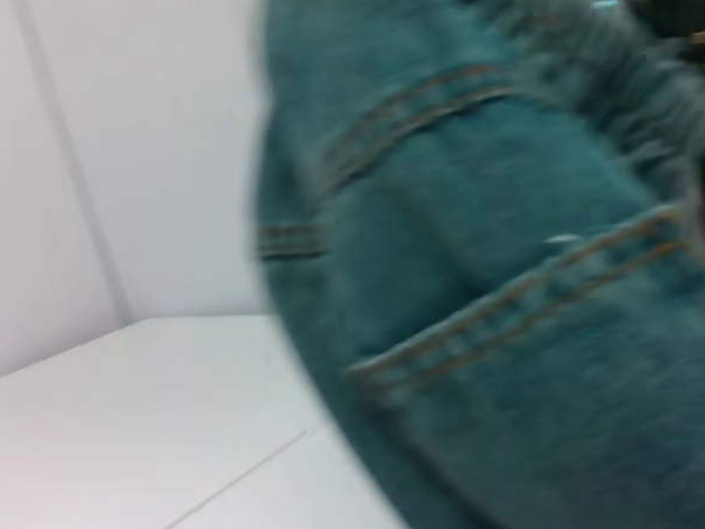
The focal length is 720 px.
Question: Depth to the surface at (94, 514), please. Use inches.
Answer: About 19 inches from the camera.

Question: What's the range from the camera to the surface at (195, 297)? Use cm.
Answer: Around 107 centimeters.

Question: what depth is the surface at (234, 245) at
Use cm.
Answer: 100 centimeters from the camera.

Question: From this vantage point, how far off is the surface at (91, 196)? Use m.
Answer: 1.13 meters, roughly.

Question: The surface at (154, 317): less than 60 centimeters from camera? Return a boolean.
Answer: false

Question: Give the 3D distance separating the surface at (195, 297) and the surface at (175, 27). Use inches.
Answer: Best guess: 15 inches.

